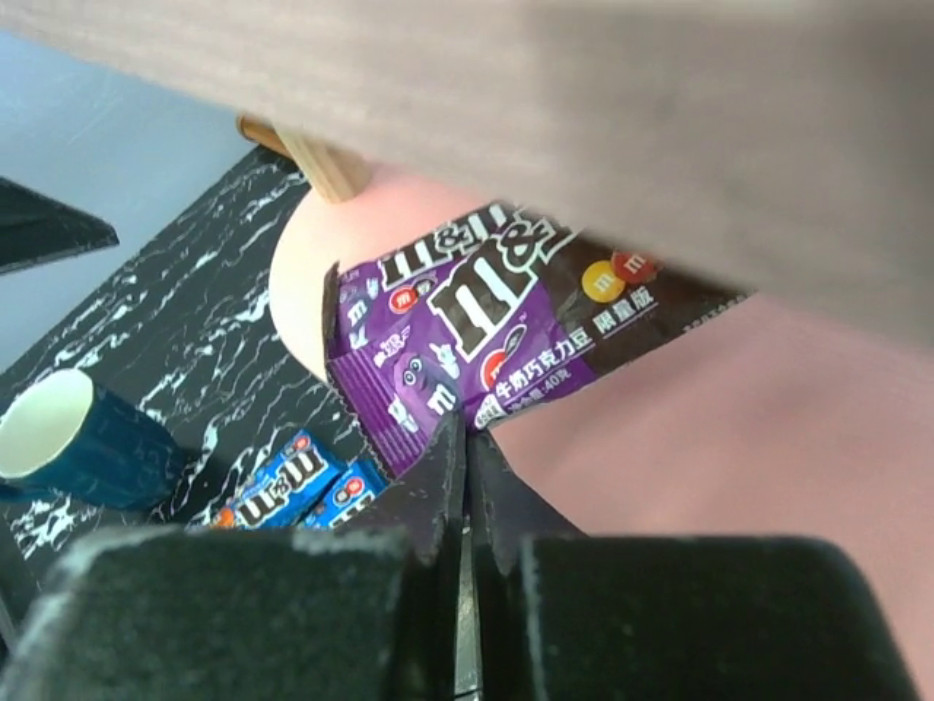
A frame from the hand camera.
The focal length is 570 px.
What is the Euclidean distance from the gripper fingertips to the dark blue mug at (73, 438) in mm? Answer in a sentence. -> The separation between the fingertips and the dark blue mug at (73, 438) measures 355 millimetres.
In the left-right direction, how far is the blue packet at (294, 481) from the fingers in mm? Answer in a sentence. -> The sideways correction needed to align the end effector with the blue packet at (294, 481) is 129 millimetres to the left.
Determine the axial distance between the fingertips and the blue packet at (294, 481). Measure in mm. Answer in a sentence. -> For the fingertips to be even with the blue packet at (294, 481), the arm must advance 119 millimetres.
